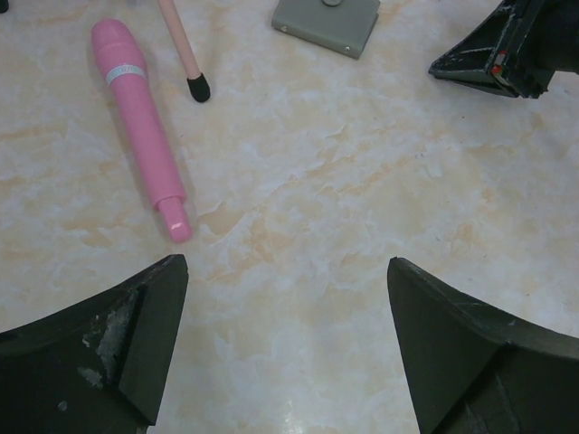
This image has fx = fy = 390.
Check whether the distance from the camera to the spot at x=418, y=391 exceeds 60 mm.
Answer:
yes
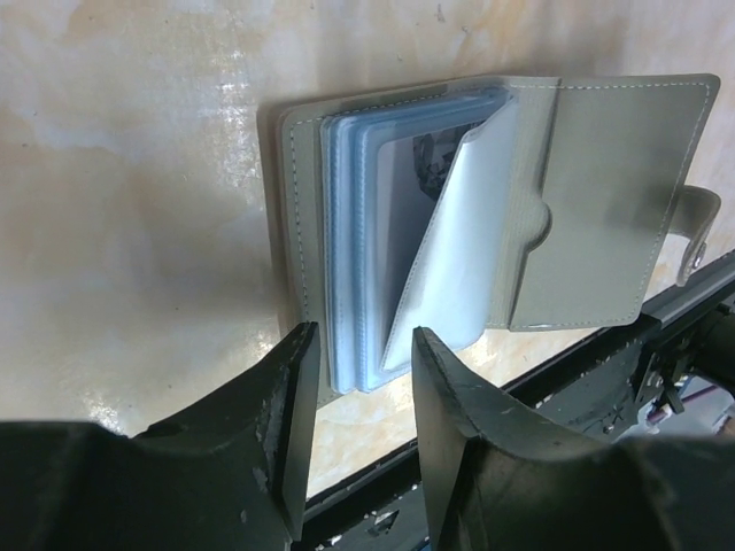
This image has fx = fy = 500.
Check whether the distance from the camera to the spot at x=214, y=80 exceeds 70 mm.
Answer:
yes
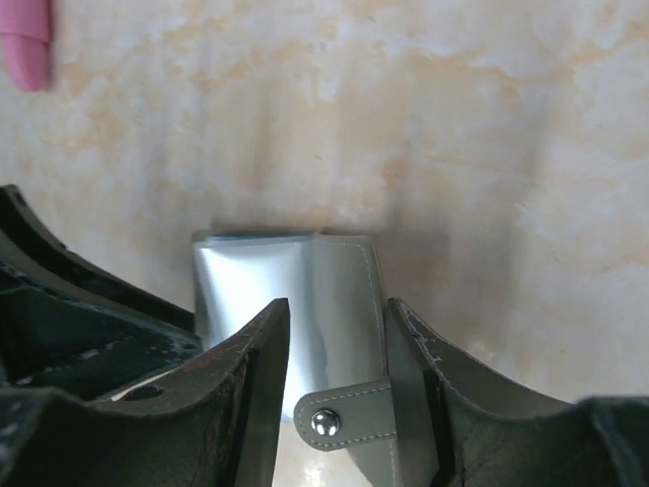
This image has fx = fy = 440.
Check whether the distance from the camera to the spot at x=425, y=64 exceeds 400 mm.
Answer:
no
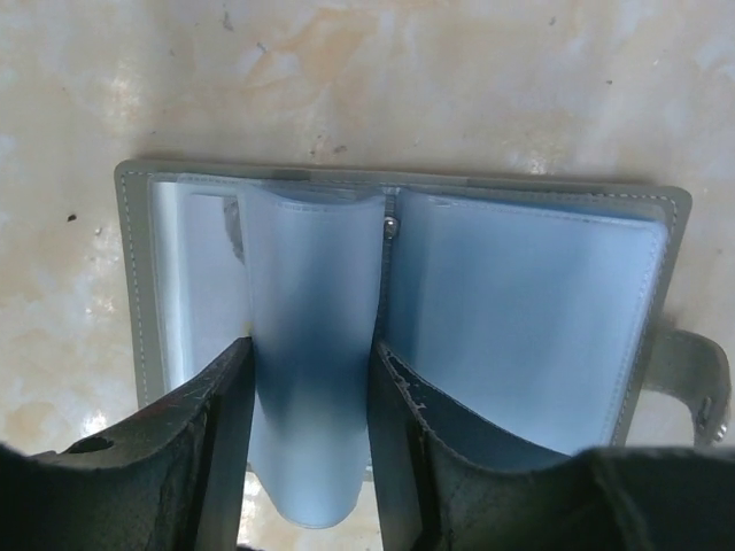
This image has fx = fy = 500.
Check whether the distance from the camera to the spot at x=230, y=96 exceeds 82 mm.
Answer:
yes
